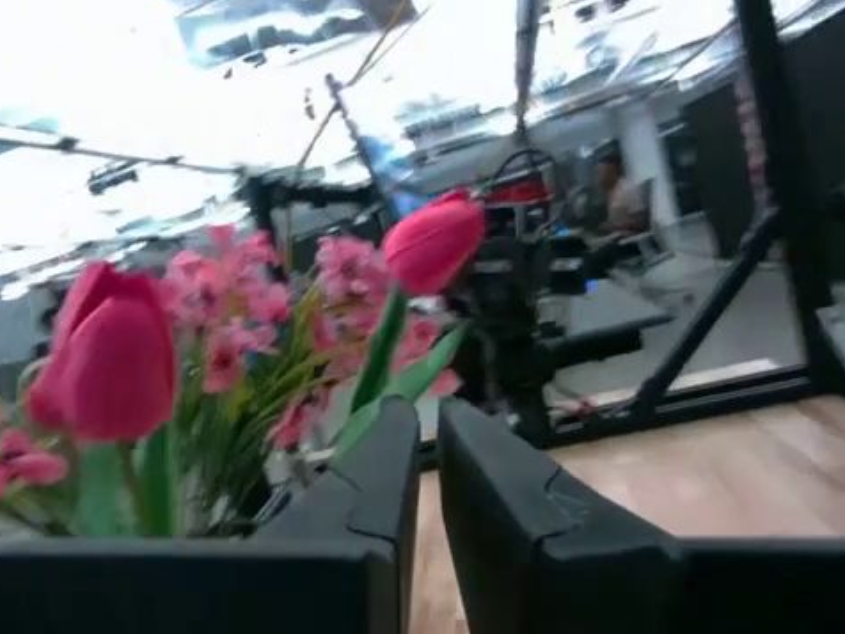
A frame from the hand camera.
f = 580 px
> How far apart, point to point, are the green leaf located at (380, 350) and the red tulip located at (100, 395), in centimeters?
12.0 cm
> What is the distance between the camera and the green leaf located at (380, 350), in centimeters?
23.9 cm
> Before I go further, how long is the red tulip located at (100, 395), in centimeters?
4.4 cm
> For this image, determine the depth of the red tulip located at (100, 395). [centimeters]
14.1 cm
